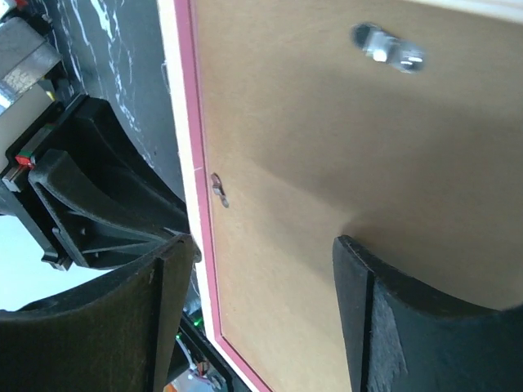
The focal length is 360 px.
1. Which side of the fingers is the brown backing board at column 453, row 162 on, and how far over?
59 millimeters right.
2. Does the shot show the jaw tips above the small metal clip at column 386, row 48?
No.
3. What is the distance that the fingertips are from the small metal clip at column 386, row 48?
86 millimeters.
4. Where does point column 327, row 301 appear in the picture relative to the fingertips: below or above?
Below.
